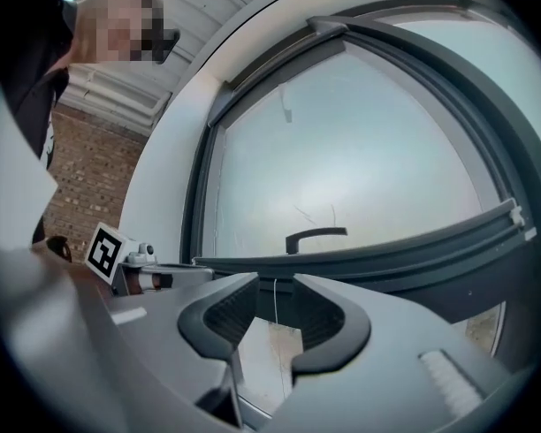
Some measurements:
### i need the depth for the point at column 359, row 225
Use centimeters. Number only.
21.4

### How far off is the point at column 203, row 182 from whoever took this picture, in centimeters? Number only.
54.2

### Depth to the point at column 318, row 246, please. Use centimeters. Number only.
25.4

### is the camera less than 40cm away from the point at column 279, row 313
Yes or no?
yes

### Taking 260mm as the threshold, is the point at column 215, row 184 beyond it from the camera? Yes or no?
yes

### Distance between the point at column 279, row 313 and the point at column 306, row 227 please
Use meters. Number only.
0.177

